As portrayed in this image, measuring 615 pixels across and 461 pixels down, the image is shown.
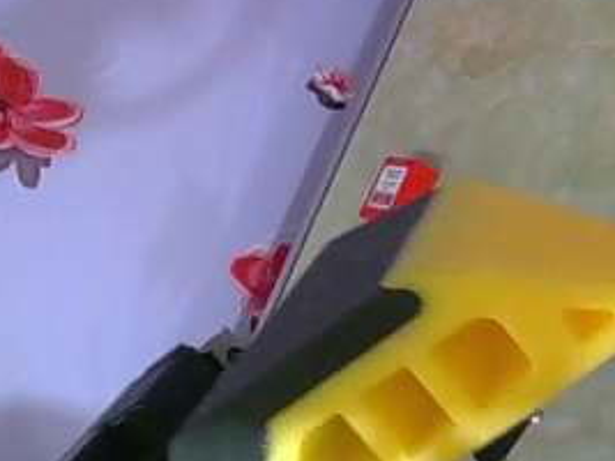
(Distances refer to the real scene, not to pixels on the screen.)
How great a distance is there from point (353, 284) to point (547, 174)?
38.9 cm

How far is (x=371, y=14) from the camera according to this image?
81.4 cm

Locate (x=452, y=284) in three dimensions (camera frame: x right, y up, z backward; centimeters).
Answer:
(1.8, -0.7, -11.1)

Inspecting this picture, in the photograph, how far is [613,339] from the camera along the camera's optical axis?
11.2 centimetres

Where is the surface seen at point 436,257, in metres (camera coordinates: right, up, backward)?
(0.017, -0.003, -0.114)

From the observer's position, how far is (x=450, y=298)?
11.1 centimetres

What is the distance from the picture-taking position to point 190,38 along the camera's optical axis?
28.96 inches

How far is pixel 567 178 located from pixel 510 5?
0.17 meters

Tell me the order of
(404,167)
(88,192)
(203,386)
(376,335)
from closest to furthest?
(376,335), (203,386), (404,167), (88,192)

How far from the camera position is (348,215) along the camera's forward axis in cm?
64.5

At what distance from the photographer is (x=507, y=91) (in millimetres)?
554

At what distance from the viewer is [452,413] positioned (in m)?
0.11

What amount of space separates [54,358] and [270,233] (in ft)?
0.66

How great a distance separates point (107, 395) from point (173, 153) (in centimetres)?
19.7

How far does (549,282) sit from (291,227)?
0.67 meters

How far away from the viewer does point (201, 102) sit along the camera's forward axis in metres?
0.74

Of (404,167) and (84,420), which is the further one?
(84,420)

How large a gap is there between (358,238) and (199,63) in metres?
0.62

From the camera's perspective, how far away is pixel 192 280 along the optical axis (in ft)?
2.44

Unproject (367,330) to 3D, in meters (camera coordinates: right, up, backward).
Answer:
(0.008, -0.013, -0.113)

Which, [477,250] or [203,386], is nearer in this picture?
[477,250]

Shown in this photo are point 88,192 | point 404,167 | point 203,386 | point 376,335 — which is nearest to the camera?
point 376,335
